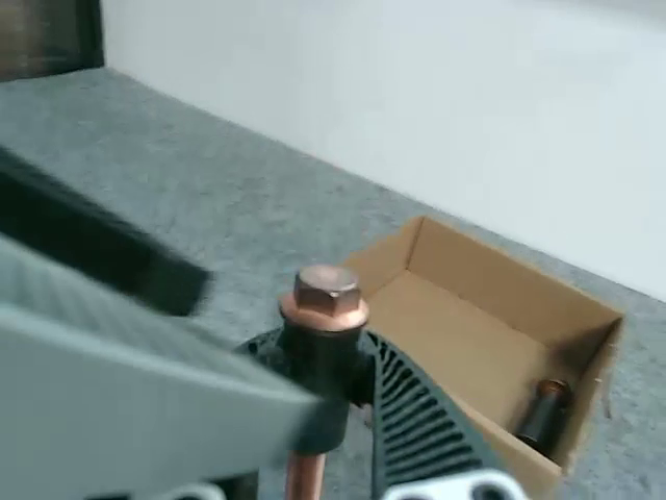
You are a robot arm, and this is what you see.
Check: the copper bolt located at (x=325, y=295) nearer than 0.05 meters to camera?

No.

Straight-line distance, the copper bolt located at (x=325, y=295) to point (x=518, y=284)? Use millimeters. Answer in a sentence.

The segment joining the copper bolt located at (x=325, y=295) and point (x=518, y=284) has a length of 263 millimeters.

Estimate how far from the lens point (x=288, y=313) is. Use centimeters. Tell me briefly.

The distance from the camera to point (x=288, y=313) is 10.1 centimeters.

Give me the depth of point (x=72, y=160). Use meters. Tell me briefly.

The camera sees point (x=72, y=160) at a depth of 0.447 meters.

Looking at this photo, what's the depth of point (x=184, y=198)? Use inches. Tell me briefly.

The range from the camera to point (x=184, y=198) is 16.7 inches.

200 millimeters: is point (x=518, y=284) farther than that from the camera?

Yes.

